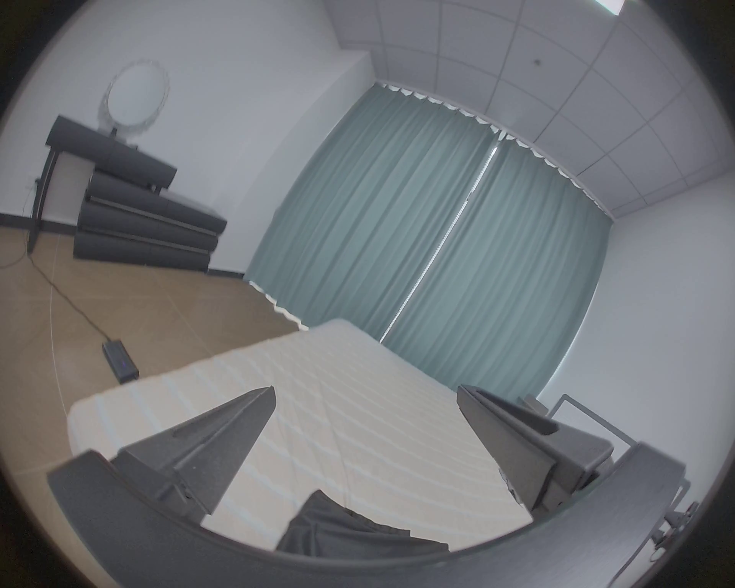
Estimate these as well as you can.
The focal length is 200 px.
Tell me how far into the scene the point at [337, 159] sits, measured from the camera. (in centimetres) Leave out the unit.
181.9

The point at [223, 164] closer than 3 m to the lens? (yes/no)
yes

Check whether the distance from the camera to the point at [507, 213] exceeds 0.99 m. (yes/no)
yes

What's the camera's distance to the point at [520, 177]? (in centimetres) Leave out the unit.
148.1

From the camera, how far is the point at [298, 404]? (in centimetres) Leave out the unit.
47.4

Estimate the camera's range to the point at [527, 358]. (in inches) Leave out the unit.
59.3

